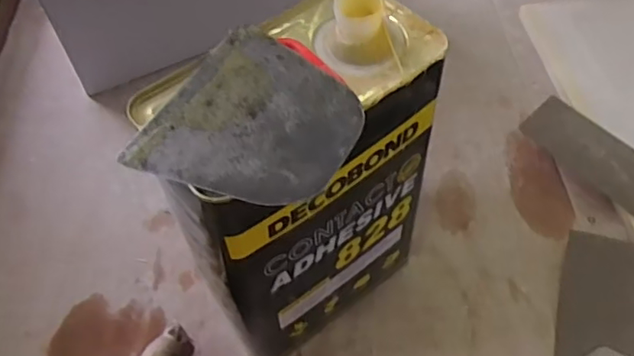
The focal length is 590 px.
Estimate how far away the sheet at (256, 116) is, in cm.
29.5
